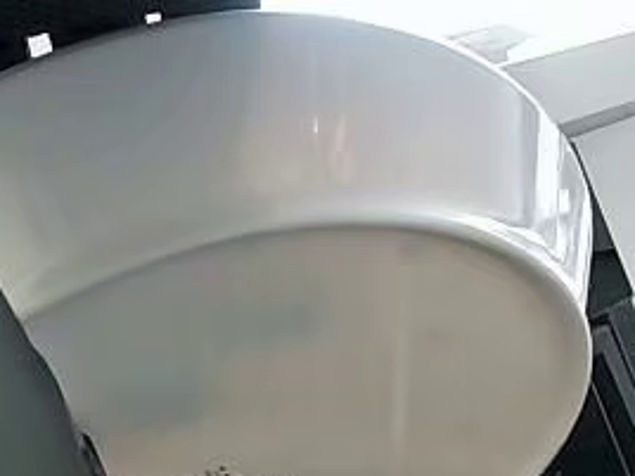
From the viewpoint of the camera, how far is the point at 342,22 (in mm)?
118

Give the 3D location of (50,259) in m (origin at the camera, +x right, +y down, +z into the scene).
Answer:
(-0.038, 0.003, 0.099)

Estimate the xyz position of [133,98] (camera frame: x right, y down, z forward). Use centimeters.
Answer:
(-2.8, -2.1, 10.5)

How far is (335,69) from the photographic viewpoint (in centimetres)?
11.6

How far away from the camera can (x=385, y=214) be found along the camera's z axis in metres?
0.113

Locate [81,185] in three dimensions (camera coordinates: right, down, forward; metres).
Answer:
(-0.035, -0.008, 0.101)

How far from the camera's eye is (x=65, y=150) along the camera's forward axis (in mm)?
102

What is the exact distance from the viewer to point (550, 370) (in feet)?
0.535

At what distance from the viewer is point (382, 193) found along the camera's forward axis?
11.4cm

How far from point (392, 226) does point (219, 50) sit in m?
0.038

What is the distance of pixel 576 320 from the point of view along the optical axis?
0.150m

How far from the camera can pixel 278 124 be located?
0.110 m

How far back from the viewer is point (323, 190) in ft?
0.359
